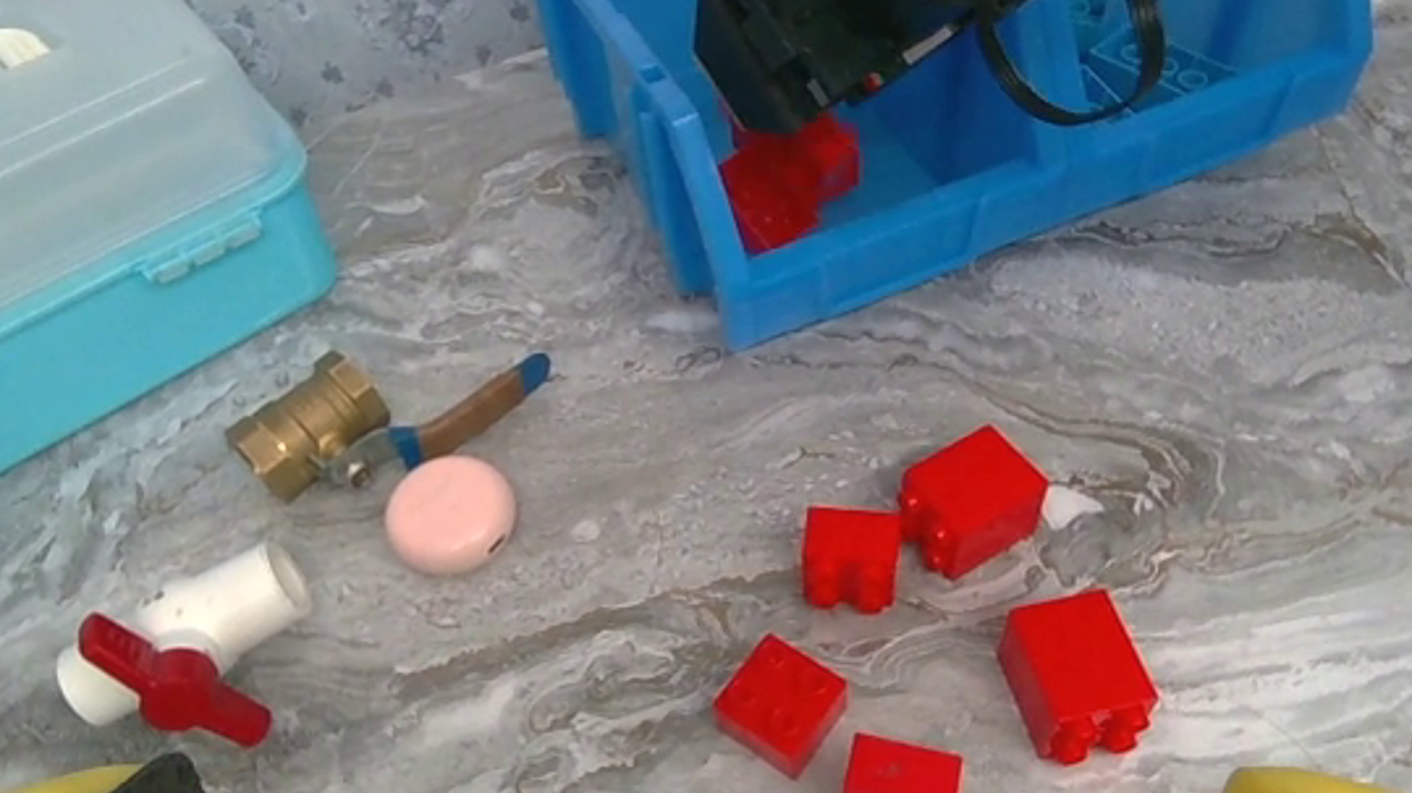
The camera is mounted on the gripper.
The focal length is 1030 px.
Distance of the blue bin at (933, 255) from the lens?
41.8 centimetres
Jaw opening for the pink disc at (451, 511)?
4.9 centimetres
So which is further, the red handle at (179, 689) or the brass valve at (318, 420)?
the brass valve
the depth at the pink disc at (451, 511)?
38.6 centimetres
